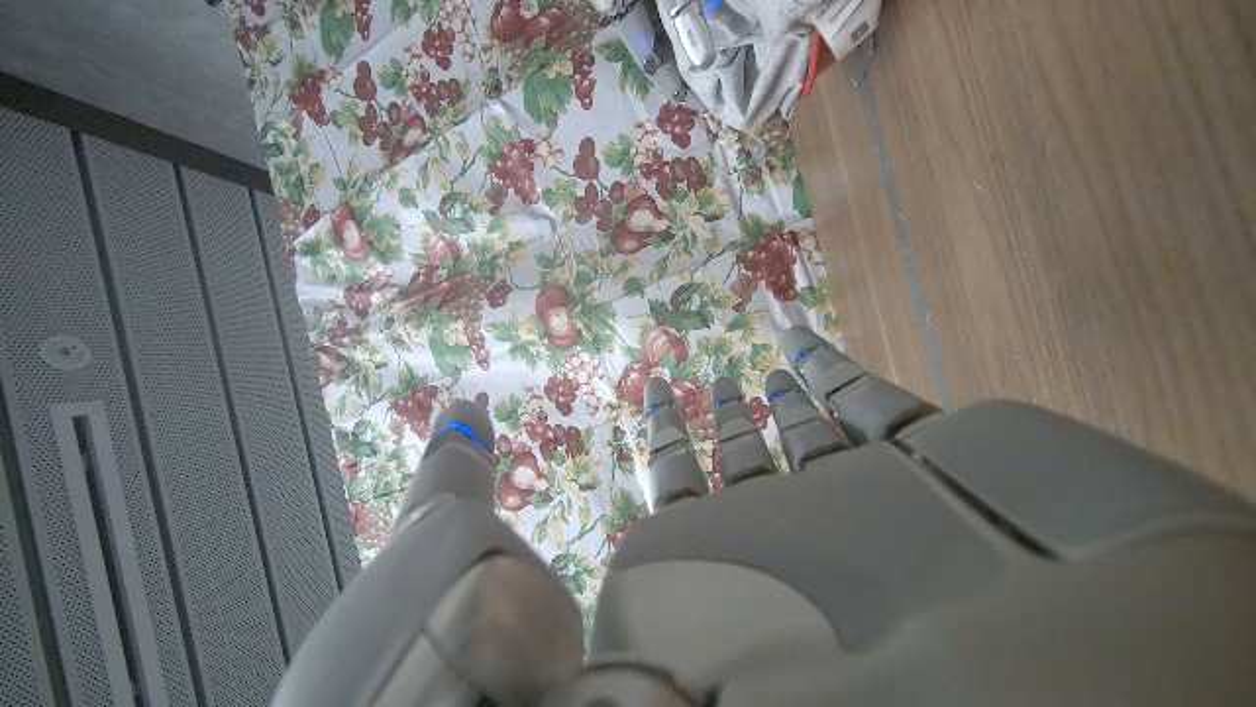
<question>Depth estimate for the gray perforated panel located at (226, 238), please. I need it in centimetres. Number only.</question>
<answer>133.1</answer>
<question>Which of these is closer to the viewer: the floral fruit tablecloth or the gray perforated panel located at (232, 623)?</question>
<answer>floral fruit tablecloth</answer>
